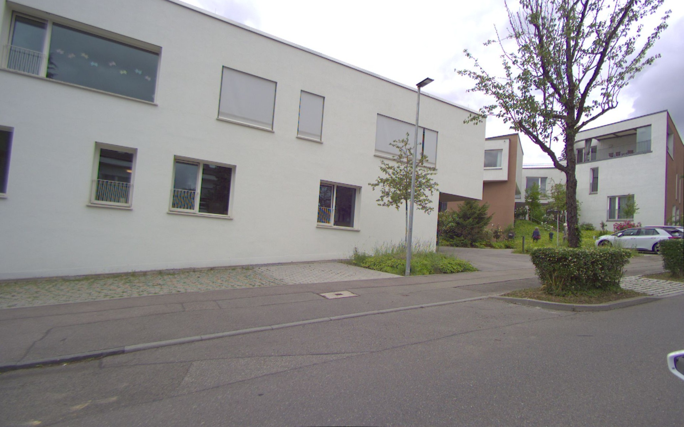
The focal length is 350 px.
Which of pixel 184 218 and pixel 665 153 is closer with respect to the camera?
pixel 184 218

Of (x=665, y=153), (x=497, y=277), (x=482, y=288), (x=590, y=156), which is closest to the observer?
(x=482, y=288)

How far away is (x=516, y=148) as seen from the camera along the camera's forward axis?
104 feet

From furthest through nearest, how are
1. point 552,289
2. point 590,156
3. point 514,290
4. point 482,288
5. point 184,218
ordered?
point 590,156
point 184,218
point 482,288
point 514,290
point 552,289

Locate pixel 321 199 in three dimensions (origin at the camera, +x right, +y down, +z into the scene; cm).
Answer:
(-120, -81, 1814)

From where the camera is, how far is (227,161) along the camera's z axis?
12651 mm

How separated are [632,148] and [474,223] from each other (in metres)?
22.6

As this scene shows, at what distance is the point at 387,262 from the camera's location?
1182 cm

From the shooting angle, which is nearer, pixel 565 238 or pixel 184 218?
pixel 565 238

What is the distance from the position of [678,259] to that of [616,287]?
16.8 ft

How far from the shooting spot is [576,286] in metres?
7.44

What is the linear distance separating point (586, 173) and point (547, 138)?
35.1 metres

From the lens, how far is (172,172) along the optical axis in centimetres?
1204

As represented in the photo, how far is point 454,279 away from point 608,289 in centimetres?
343

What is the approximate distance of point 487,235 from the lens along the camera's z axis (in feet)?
87.4

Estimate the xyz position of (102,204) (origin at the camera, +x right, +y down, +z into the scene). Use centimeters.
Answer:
(-741, -35, 1074)

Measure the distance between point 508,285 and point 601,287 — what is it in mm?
1917

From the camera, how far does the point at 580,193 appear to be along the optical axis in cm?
3671

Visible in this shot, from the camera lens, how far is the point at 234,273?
10.1 m

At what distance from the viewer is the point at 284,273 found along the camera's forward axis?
1011 centimetres

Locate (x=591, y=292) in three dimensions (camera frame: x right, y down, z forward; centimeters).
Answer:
(520, 155, 737)

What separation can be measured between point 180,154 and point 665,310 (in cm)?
1347
